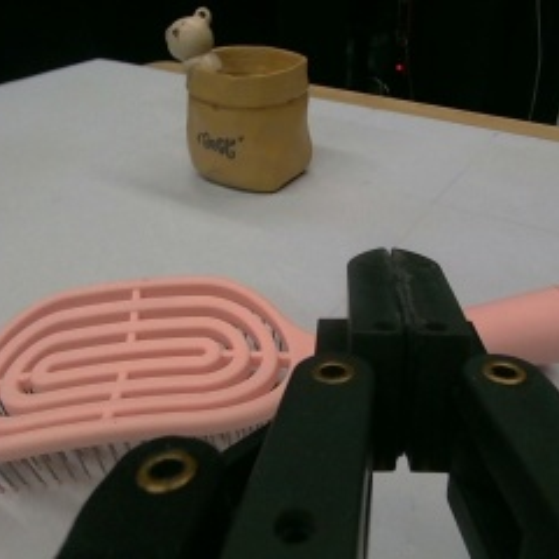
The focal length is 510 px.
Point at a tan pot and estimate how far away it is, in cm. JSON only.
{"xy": [248, 98], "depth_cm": 29.9}
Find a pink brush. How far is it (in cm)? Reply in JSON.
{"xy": [140, 359], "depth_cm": 17.0}
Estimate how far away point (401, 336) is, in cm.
7.9
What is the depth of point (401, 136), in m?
0.42
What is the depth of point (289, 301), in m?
0.25
